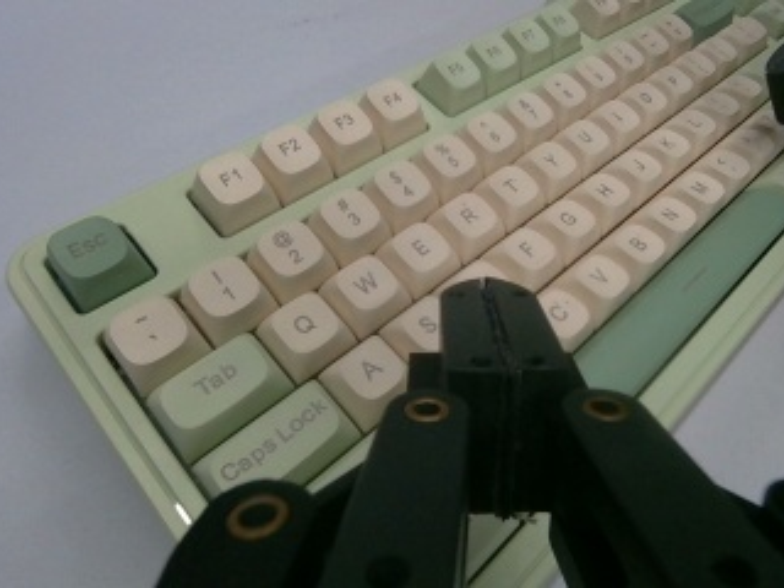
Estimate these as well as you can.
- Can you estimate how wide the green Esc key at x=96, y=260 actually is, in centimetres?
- Probably around 2.0 cm.
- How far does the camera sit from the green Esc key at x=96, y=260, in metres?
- I'd estimate 0.124 m.
